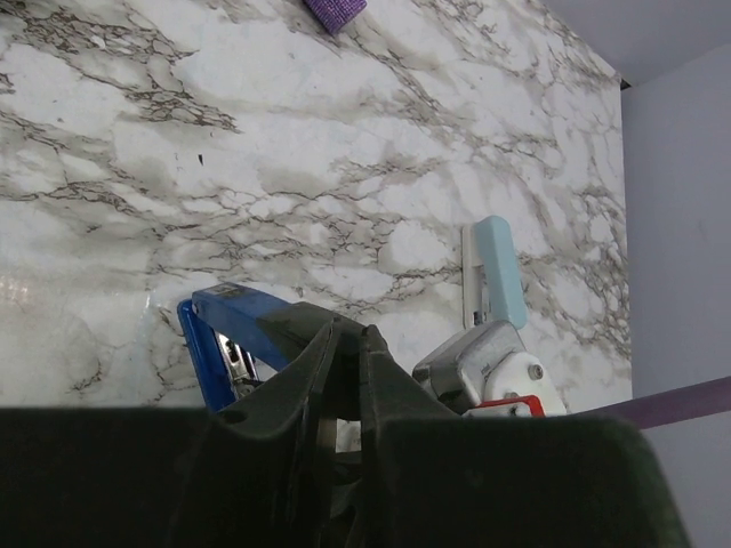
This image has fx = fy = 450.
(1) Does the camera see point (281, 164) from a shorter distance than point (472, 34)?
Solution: yes
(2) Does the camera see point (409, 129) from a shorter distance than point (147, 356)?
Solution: no
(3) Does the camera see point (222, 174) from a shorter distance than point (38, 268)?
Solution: no
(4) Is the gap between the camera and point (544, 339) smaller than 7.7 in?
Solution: no
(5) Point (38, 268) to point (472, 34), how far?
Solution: 17.8 in
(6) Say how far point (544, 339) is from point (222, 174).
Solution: 14.5 in
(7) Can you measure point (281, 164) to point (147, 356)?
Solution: 6.2 in
